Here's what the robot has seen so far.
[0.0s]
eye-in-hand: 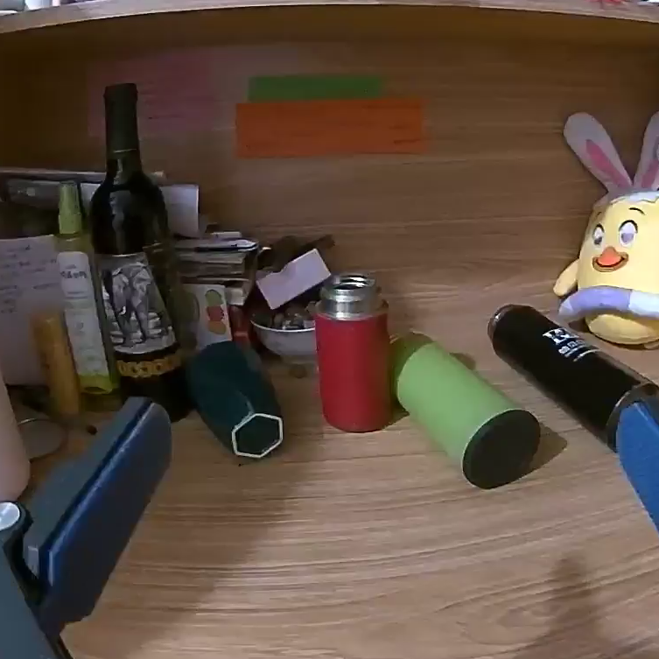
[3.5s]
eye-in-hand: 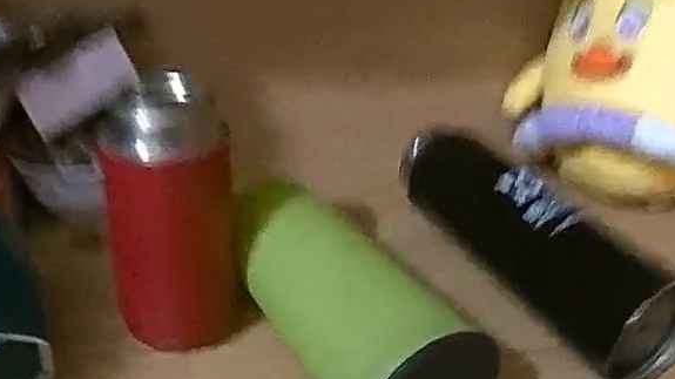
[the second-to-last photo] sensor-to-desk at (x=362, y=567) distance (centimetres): 29.0
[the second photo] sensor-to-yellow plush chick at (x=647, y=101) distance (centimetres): 43.2
